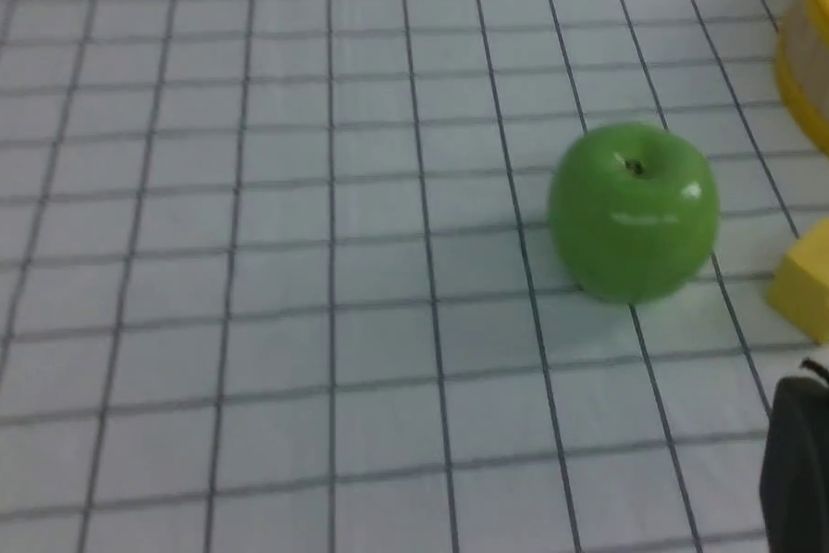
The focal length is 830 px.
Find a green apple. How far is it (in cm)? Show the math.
Location: (632, 194)
Edge pixels: (633, 123), (633, 302)
Size in pixels = 302 - 123 = 179 px
Real size ≈ 8.2 cm
Depth = focal length · real size / size in pixels = 830 · 8.2 / 179 = 38.0 cm
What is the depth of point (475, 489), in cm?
33.7
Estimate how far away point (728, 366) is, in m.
0.382
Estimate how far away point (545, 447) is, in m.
0.350
